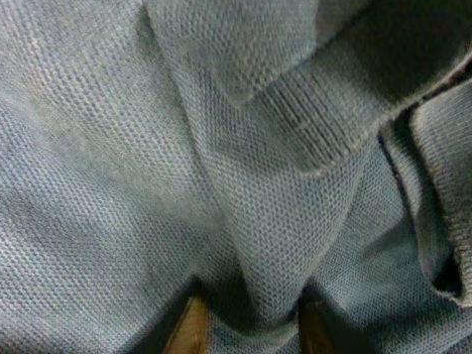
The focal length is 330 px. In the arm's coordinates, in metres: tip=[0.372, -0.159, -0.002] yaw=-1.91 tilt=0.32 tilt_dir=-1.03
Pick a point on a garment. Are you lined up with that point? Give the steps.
Garment: at (261, 145)
Spot straight below the gripper: (251, 288)
Error right in the image ≈ 0.000 m
Error up in the image ≈ 0.043 m
Image right, in the arm's axes = (cos(yaw), sin(yaw)) = (cos(-1.91), sin(-1.91)) = (-0.333, -0.943)
Image up, in the arm's axes = (-sin(yaw), cos(yaw)) = (0.943, -0.333)
Move = error right × image right + error up × image up = 0.000 × (-0.333, -0.943) + 0.043 × (0.943, -0.333) = (0.041, -0.014) m
New position = tip + move = (0.372, -0.159) + (0.041, -0.014) = (0.413, -0.173) m
Distance to move = √(0.041² + (-0.014)²) = 0.043 m
Lined up (within 0.02 m)? 0.043 ≥ 0.02, so no
